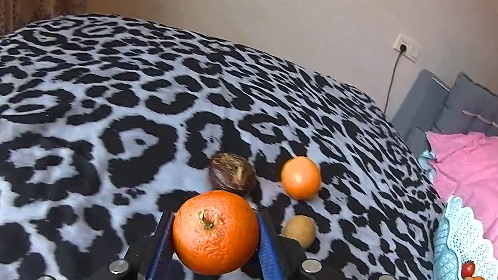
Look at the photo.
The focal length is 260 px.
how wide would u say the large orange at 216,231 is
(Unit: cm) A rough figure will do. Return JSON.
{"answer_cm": 4}

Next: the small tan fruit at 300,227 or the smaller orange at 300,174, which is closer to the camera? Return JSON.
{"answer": "small tan fruit"}

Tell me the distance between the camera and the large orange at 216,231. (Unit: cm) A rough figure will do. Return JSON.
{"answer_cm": 10}

